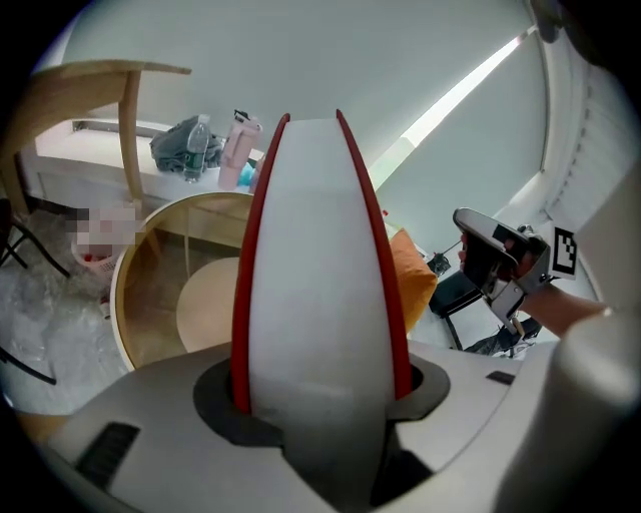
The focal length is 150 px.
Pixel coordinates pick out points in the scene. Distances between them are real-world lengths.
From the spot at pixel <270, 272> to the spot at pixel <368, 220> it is 0.05m.
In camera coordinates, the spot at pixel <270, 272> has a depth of 0.06m.
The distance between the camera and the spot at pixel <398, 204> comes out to 0.94m.
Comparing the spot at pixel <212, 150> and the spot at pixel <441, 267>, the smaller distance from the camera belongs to the spot at pixel <212, 150>.
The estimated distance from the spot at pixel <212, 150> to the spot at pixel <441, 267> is 2.32m.
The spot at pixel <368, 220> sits 0.07m from the camera.
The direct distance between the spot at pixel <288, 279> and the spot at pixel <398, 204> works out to 1.09m.
